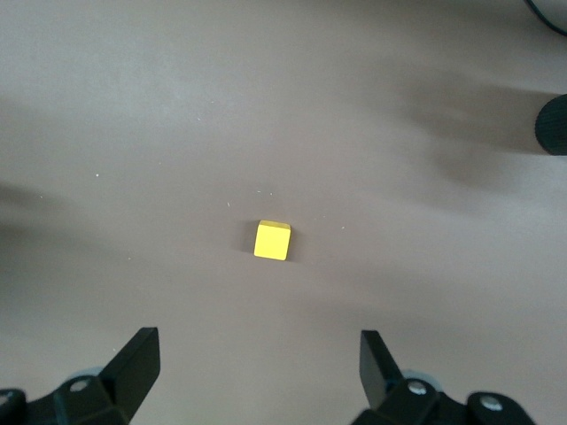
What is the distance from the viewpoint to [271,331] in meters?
0.595

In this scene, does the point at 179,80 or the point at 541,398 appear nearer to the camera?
the point at 179,80

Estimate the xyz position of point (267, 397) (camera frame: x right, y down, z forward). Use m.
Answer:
(-0.033, 0.331, 0.612)

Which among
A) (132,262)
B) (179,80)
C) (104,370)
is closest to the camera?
(104,370)

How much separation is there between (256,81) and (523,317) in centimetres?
60.2

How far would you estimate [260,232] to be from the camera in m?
0.521

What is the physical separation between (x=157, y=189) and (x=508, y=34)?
60.4 cm

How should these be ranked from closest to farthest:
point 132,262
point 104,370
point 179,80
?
point 104,370 < point 179,80 < point 132,262

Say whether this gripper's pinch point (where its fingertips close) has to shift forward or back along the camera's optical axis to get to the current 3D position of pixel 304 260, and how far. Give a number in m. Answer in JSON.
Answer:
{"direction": "forward", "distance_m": 0.413}

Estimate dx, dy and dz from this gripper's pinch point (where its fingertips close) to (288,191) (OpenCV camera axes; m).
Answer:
(0.015, -0.096, 0.397)

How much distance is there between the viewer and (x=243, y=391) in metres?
0.611

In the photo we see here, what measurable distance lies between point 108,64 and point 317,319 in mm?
537

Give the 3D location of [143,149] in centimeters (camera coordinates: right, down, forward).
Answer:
(-23.0, -10.5, 55.2)

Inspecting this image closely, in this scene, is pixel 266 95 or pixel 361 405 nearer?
pixel 266 95

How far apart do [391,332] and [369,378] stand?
1.663 feet

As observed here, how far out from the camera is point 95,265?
580 millimetres

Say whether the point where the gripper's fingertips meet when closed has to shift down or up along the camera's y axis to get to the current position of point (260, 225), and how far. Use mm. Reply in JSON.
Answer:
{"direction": "up", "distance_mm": 42}

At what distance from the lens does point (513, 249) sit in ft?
1.875

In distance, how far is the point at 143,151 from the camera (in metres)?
0.552

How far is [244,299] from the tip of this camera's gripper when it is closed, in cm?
43.6

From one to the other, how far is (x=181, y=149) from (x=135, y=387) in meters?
0.470

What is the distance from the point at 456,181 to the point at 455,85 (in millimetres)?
152

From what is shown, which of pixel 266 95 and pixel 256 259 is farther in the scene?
pixel 256 259

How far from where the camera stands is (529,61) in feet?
1.735

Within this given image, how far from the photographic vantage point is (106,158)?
21.81 inches

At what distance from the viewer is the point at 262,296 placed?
58.6 centimetres

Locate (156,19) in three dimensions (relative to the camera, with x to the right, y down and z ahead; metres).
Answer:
(-0.199, -0.300, 0.523)
